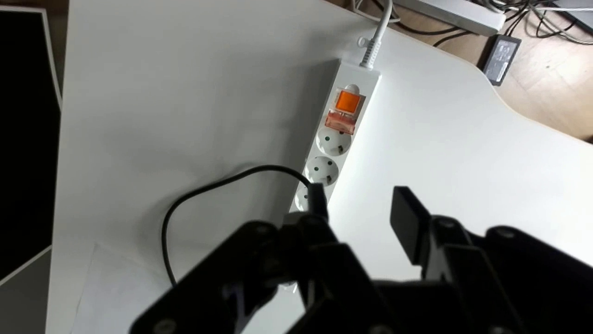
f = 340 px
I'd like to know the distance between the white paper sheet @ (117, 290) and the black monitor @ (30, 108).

30.4 in

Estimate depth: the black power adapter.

40.2 in

